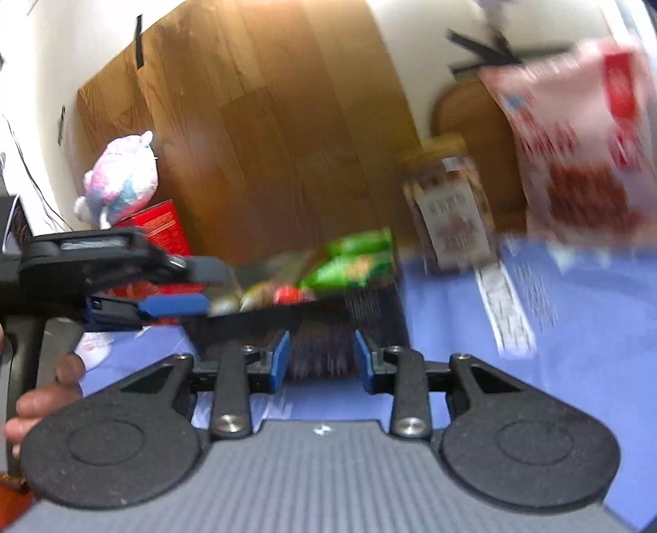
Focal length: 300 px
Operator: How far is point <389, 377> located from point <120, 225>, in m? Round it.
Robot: 0.48
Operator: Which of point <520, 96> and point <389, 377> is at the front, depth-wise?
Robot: point <389, 377>
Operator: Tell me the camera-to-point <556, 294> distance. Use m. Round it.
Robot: 0.21
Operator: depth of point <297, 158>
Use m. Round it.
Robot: 0.43
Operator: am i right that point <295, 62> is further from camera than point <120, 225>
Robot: No.
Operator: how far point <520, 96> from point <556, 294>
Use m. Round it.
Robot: 0.23
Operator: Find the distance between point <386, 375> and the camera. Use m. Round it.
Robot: 0.09
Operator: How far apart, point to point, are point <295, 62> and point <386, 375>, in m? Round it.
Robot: 0.41
